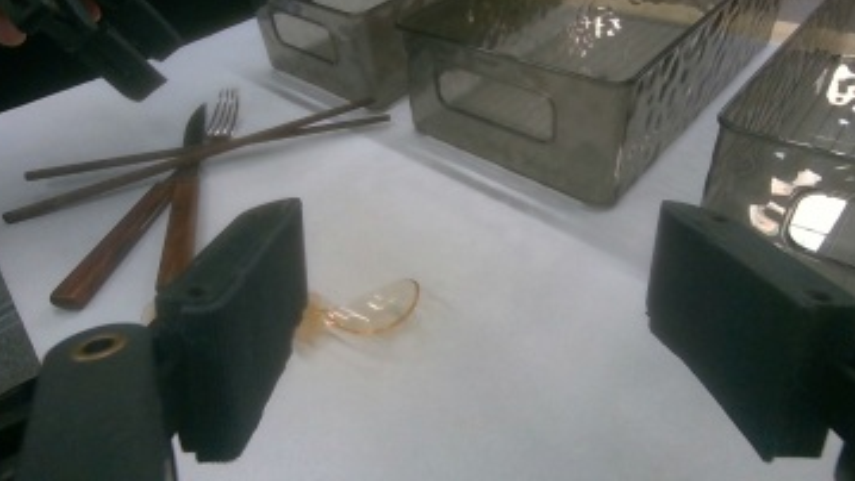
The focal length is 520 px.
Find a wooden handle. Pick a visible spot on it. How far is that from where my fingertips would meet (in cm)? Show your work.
Where the fingertips would meet: pixel (471, 225), depth ≈ 11.2 cm
Wooden handle: pixel (84, 279), depth ≈ 27.2 cm
Forward = object depth - fingertip depth = 27.2 - 11.2 = 16.0 cm
Right of the fingertips ≈ -19.1 cm
Down from the fingertips ≈ 3.8 cm
Distance = √(forward² + right² + down²) = √(16.0² + (-19.1)² + 3.8²) = 25.2 cm
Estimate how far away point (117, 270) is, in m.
0.29
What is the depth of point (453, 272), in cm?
25.9
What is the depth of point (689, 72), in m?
0.29
